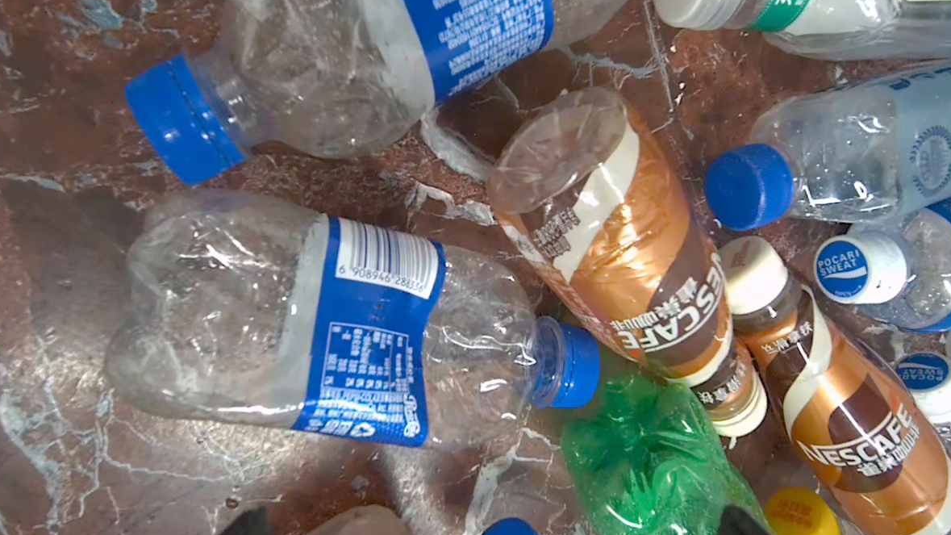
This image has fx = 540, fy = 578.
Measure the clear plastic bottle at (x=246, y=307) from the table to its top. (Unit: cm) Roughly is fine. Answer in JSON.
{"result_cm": 6}
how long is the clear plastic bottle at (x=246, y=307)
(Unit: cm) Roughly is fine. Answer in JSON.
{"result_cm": 15}
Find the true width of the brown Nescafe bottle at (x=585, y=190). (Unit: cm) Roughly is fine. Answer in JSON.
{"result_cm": 5}
